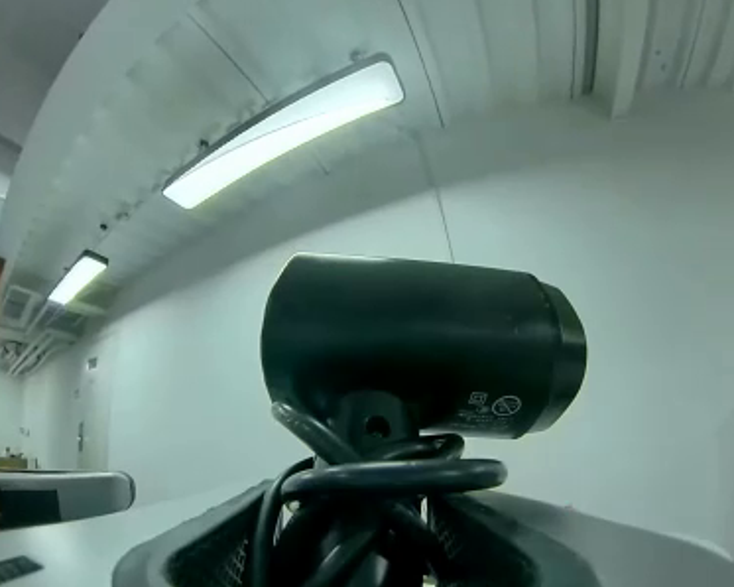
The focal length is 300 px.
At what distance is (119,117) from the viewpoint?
1146 mm

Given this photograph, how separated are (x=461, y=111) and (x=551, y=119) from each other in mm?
451

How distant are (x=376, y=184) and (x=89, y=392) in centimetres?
356.8

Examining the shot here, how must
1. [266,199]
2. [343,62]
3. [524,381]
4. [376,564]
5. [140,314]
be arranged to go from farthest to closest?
1. [140,314]
2. [266,199]
3. [343,62]
4. [524,381]
5. [376,564]

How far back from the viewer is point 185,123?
1.29 m

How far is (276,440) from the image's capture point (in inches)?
49.32

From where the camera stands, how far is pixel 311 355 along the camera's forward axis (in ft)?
0.36

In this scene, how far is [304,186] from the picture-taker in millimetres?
1797

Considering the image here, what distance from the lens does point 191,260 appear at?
82.72 inches

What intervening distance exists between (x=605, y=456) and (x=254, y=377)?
5.084ft

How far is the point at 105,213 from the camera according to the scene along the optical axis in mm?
1713

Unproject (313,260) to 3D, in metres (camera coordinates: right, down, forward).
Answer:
(-0.022, -0.013, 0.121)

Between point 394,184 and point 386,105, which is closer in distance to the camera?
point 386,105

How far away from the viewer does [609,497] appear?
26.24 inches

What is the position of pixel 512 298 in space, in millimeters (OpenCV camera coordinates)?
(58, 1, 112)

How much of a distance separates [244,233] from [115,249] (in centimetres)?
133.1

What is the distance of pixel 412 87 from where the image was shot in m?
1.30

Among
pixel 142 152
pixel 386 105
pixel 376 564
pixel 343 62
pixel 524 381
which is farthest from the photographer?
pixel 142 152

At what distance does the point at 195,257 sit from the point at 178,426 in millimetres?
1238

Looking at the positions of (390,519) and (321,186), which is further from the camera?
(321,186)

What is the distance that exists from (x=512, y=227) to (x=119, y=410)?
3135 millimetres

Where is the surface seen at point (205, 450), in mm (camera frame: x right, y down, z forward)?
(-934, 875, 1420)

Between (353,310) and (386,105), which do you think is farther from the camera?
(386,105)
